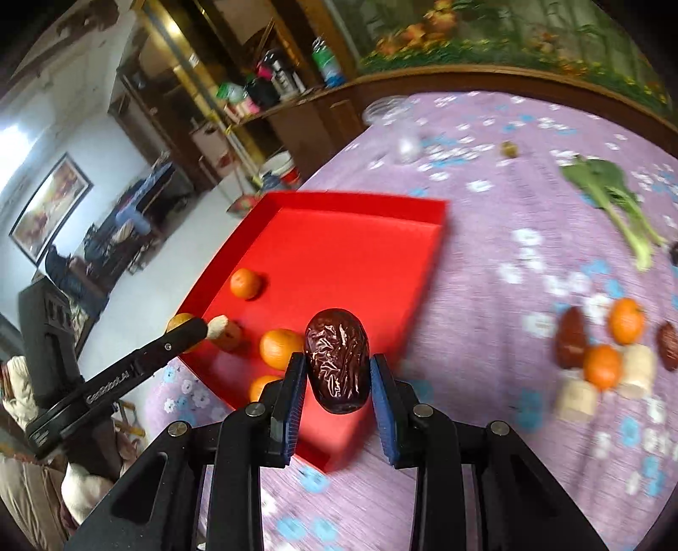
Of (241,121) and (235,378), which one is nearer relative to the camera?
(235,378)

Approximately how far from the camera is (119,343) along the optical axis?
2002 mm

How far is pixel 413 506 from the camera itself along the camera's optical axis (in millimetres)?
119

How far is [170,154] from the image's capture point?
9.058 ft

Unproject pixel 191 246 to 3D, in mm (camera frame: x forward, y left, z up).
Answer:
(2360, 1481, 478)

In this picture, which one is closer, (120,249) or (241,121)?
(241,121)

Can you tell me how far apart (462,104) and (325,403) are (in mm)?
589

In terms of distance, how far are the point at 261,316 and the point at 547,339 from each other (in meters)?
0.257

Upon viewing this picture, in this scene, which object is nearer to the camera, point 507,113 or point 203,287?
point 203,287

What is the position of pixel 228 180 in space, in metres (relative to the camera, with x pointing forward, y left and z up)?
(3.046, 1.425, 1.493)

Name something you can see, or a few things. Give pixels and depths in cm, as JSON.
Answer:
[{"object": "small green fruit", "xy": [509, 148], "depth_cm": 25.2}, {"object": "wrinkled dark red date", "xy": [337, 358], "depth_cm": 11.4}]

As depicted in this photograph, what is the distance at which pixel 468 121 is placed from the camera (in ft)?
1.135

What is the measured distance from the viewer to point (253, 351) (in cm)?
23.5

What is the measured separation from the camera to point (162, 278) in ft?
7.473

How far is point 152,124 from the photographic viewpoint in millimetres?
2279

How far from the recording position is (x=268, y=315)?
0.828ft

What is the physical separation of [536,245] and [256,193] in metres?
2.308

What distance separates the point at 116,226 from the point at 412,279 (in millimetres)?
3804
